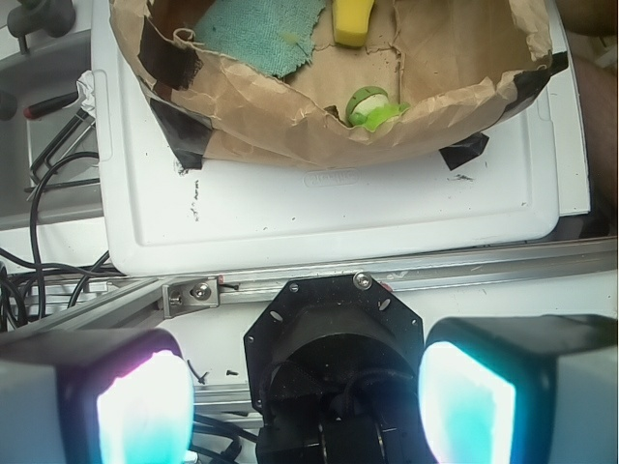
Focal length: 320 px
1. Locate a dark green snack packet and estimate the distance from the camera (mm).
Dark green snack packet not visible.
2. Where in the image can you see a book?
No book in this image.
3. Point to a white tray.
column 319, row 207
